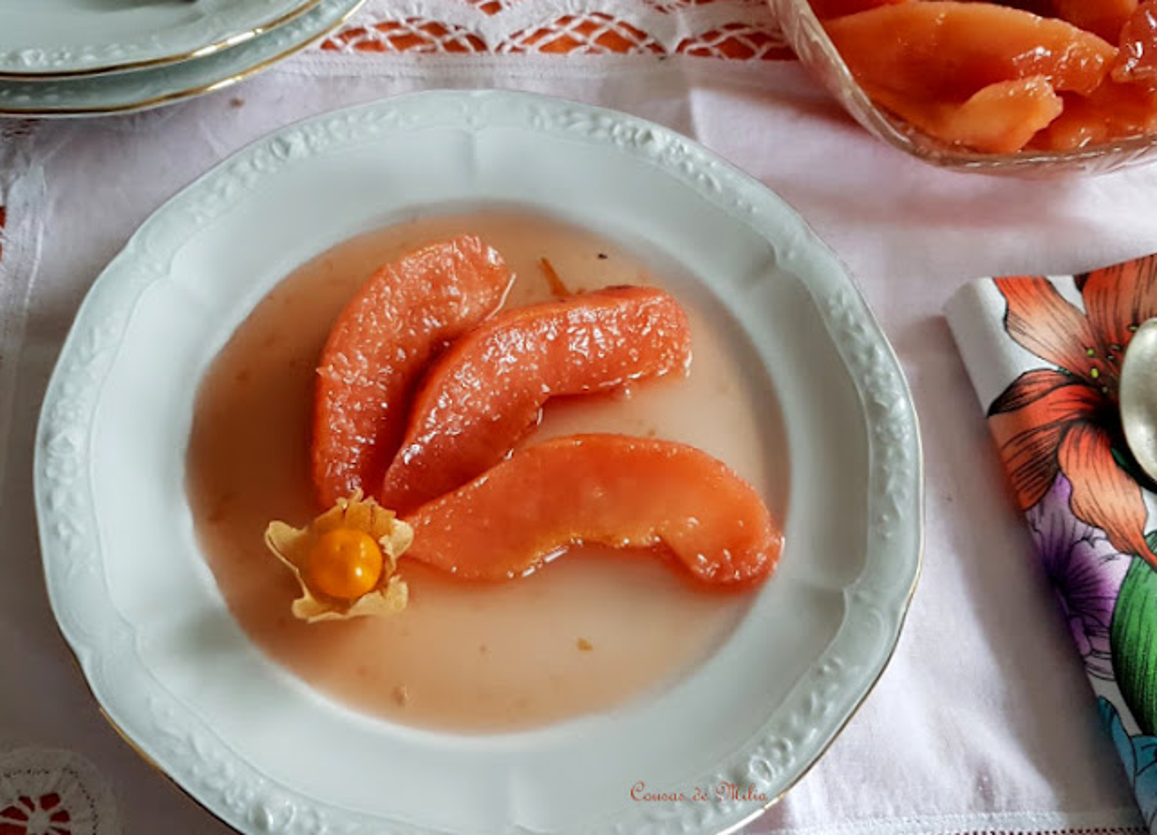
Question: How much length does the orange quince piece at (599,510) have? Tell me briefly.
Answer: close to 8.5 cm

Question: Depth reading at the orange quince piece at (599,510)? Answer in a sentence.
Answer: I'd say 39.0 cm.

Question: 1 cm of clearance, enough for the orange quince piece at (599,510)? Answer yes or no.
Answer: No

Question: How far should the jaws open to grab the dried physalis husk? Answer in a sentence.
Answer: That'd be about 2.9 cm.

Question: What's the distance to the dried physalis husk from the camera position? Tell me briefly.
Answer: About 37.2 cm.

